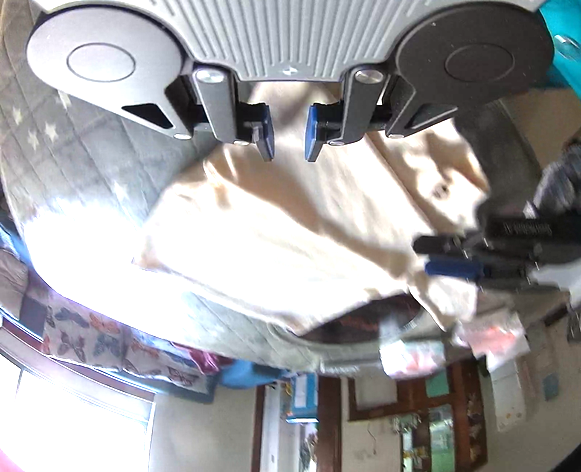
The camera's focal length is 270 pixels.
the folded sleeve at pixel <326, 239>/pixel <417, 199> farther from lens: the folded sleeve at pixel <326, 239>
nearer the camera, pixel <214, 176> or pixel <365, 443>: pixel <214, 176>
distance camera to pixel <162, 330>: 491 mm
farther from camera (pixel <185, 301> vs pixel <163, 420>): pixel <163, 420>
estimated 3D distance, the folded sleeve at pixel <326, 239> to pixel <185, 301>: 259 mm
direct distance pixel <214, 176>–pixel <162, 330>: 452 mm
